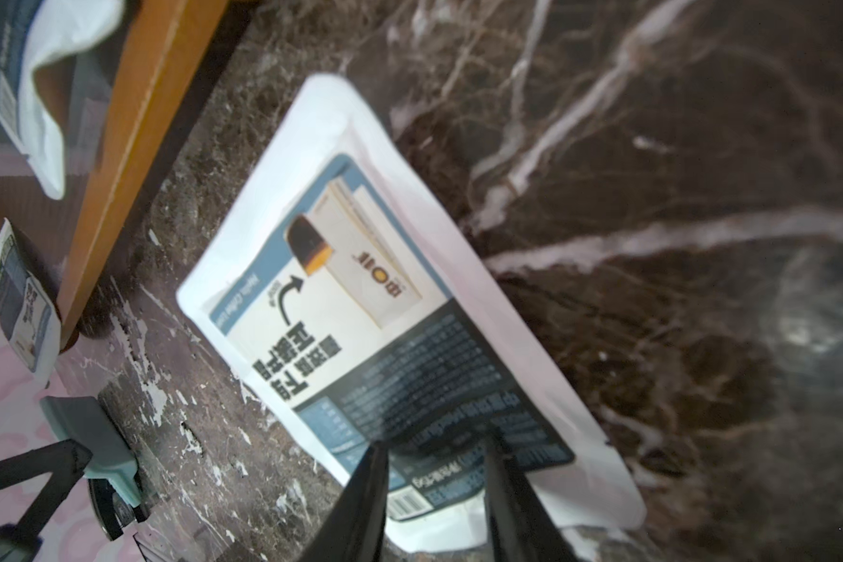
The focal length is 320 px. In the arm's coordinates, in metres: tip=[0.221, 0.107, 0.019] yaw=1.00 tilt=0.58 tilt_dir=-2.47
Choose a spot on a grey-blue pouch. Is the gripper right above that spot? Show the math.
Grey-blue pouch: at (356, 307)
Where the gripper would land: (447, 445)
Gap right in the image ≈ -0.028 m
Gap up in the image ≈ 0.039 m
Image right, in the arm's axes = (cos(yaw), sin(yaw)) = (cos(1.00), sin(1.00)) = (0.540, 0.841)
Image up, in the arm's axes = (-sin(yaw), cos(yaw)) = (-0.841, 0.540)
Move = gap right * image right + gap up * image up = -0.028 * (0.540, 0.841) + 0.039 * (-0.841, 0.540) = (-0.048, -0.002) m
Goal = tip + move = (0.221, 0.107) + (-0.048, -0.002) = (0.173, 0.105) m
Length of the move = sqrt((-0.048)^2 + (-0.002)^2) = 0.048 m
Lined up (within 0.02 m)? 0.048 >= 0.02, so no
